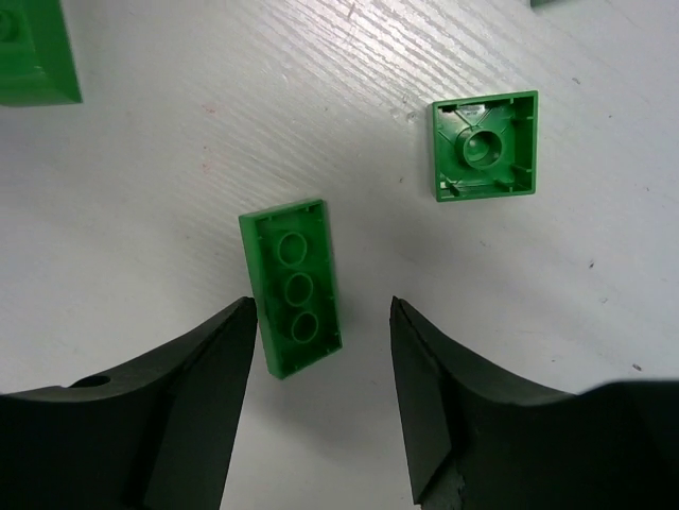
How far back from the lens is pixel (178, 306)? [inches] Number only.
7.3

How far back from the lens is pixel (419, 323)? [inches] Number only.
4.6

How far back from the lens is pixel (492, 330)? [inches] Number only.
6.9

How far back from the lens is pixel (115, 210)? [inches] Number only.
6.9

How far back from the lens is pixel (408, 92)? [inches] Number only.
5.9

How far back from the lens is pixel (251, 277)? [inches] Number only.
6.3

